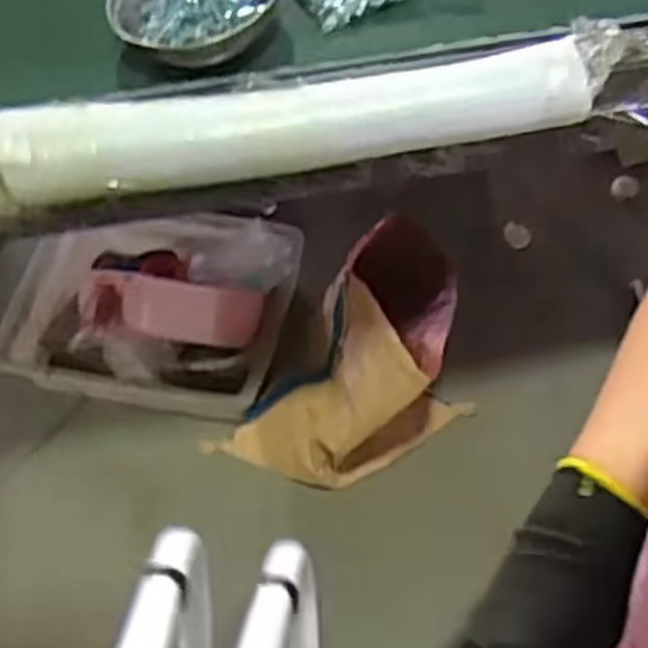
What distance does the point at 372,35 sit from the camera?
0.83 m

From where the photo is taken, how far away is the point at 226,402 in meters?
1.53

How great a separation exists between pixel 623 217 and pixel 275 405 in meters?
0.83

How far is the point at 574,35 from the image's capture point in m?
0.78

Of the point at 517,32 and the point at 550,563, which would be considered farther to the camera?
the point at 517,32

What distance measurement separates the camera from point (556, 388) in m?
1.62

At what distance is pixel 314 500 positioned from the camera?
1.54 meters

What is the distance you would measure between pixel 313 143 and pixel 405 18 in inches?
6.40

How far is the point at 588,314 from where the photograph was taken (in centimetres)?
171.1

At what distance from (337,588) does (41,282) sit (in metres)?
0.74

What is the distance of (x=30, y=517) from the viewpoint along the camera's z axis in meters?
1.46

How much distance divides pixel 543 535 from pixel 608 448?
0.145 feet

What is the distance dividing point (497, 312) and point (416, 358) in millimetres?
552

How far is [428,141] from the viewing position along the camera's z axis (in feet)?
2.57

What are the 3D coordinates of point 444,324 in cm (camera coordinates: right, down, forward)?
(17.6, -0.1, 133.2)

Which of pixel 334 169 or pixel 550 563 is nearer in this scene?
pixel 550 563

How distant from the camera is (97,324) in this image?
1.53m

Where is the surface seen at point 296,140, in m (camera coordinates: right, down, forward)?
(-0.022, -0.154, 0.775)

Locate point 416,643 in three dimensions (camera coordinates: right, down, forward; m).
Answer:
(0.163, 0.545, 1.618)

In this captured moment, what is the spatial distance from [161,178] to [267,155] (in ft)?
0.29

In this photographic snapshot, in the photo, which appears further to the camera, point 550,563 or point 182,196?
point 182,196
